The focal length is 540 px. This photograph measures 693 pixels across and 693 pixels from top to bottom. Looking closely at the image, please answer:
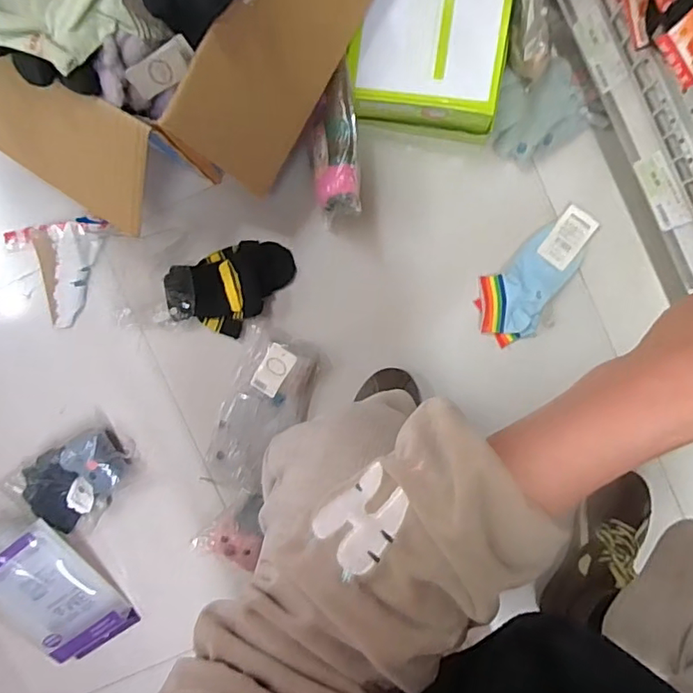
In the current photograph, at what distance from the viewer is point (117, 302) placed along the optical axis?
2.475 feet

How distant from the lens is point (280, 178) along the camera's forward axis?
0.759 metres

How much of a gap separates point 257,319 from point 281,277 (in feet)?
0.222

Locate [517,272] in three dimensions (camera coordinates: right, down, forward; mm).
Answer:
(236, -101, 748)

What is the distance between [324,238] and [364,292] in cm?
9.5

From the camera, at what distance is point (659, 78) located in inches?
23.93

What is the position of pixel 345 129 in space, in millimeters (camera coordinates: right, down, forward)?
(-1, -254, 641)

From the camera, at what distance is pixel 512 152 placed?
0.727 meters

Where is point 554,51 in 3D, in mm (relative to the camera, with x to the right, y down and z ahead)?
(274, -386, 721)

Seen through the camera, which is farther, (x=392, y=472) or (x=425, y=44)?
(x=425, y=44)

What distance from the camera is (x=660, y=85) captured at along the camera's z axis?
0.610 m

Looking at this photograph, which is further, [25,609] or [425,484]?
[25,609]

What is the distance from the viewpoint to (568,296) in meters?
0.748

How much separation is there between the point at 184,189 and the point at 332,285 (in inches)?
9.44

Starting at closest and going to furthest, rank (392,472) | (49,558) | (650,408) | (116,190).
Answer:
(650,408) → (392,472) → (116,190) → (49,558)

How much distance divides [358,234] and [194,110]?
27.8cm

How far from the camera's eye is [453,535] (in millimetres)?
227

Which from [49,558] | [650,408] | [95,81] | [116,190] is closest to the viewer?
[650,408]

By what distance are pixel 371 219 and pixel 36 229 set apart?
1.508ft

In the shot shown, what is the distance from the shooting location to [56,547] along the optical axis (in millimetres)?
738

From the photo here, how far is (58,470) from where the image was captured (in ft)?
2.449

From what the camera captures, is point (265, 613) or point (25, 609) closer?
point (265, 613)

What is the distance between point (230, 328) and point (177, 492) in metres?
0.257
